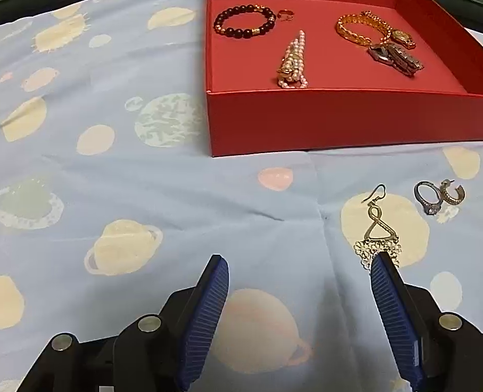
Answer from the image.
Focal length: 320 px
Give the depth of the long drop earring seen at <377, 233> relative to the camera. Report lengths in inches. Answer in a sentence.
Answer: The depth of the long drop earring seen at <377, 233> is 6.4in.
Determine whether the worktop seen at <43, 167> is located at a distance greater than 10in from the camera.
Answer: no
camera to the spot at pixel <230, 207> distance pls
Report lengths in inches. Answer in a sentence.
Answer: In this image, the depth of the spot at pixel <230, 207> is roughly 6.8in.
Figure out the depth difference between the spot at pixel <169, 47> and the closer spot at pixel <269, 231>
Report lengths in inches. Answer in a sentence.
Answer: Seen from the camera, the spot at pixel <169, 47> lies further off than the spot at pixel <269, 231> by about 3.6in.
From the camera's viewpoint, is the spot at pixel <252, 142> closer in than the spot at pixel <476, 46>?
Answer: yes
